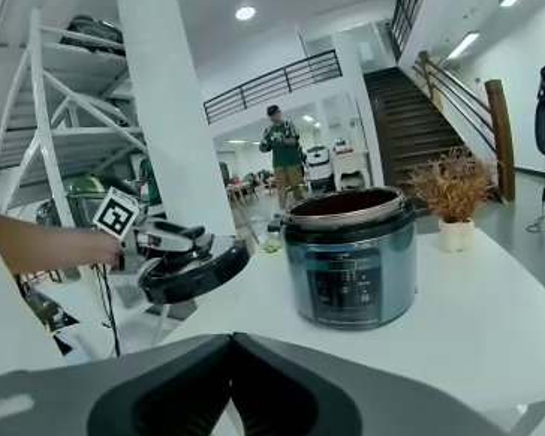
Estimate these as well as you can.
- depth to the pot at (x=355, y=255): 12.2 inches
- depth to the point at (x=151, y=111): 34.6 inches
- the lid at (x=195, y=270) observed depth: 14.1 inches
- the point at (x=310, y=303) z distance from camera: 14.6 inches
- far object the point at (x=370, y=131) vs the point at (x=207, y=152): the point at (x=370, y=131)
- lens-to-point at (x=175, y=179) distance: 37.4 inches
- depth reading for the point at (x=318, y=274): 13.4 inches
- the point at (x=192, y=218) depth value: 39.1 inches
